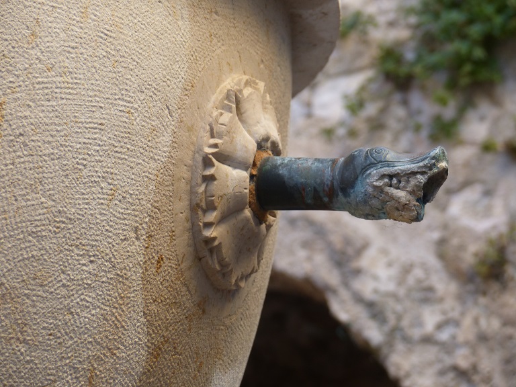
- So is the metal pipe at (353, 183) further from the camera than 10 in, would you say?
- Yes.
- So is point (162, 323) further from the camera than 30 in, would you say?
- No.
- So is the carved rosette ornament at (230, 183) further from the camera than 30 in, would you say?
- No.
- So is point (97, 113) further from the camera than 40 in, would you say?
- No.
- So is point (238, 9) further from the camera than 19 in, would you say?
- Yes.
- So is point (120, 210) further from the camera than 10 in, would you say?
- Yes.
